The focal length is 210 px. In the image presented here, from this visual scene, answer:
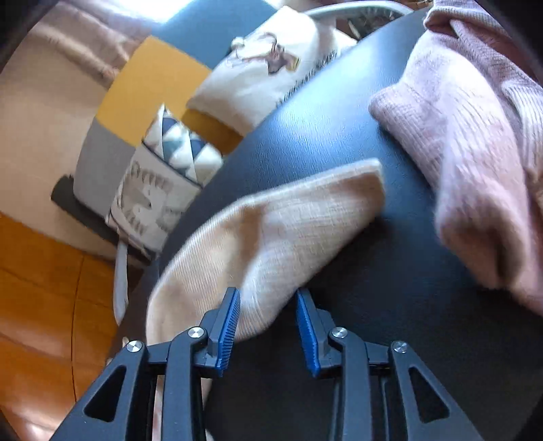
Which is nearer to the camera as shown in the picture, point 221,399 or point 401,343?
point 401,343

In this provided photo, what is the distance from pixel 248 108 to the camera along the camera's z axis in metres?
0.493

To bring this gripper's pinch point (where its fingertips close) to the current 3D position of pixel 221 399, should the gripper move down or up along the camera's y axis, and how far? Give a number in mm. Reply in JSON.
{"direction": "down", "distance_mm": 120}

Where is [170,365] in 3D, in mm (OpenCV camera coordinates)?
(-34, 45, 57)

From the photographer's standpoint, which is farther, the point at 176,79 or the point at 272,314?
the point at 176,79

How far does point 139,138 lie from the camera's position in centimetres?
58.8

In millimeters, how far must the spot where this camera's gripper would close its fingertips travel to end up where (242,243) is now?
41

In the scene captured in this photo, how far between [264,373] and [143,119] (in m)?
0.793

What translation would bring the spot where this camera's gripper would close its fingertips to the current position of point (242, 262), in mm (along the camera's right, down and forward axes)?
(-19, -18, 20)

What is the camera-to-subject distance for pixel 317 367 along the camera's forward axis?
0.064 metres

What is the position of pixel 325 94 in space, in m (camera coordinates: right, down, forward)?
(0.065, -0.159, 0.187)

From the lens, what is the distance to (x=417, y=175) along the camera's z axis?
0.108 metres

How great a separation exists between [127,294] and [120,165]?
0.487 m

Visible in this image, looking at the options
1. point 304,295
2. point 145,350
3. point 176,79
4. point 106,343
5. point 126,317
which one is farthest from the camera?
point 106,343

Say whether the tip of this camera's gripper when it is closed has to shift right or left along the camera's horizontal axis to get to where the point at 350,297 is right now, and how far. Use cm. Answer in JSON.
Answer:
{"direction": "right", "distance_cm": 5.0}

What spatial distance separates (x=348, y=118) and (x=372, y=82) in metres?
0.061

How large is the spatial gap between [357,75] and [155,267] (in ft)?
1.357

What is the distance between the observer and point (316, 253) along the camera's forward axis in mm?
117

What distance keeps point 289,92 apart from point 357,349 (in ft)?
1.945

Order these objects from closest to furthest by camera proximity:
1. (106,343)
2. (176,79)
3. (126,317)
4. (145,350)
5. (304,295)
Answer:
1. (145,350)
2. (304,295)
3. (126,317)
4. (176,79)
5. (106,343)

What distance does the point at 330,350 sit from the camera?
7.1 cm

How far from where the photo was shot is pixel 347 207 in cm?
11.0

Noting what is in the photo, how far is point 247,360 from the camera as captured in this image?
15.0 cm

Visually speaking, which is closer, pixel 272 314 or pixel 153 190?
pixel 272 314

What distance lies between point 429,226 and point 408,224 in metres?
0.014

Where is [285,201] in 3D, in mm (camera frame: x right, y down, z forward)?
(11, -22, 126)

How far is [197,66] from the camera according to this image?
1.633ft
